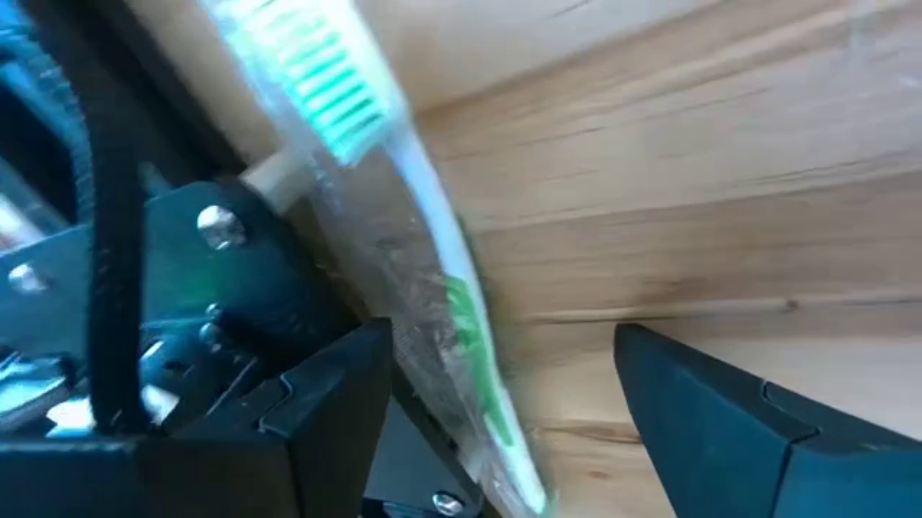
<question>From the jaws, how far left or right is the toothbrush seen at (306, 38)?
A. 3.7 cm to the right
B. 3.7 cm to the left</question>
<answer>B</answer>
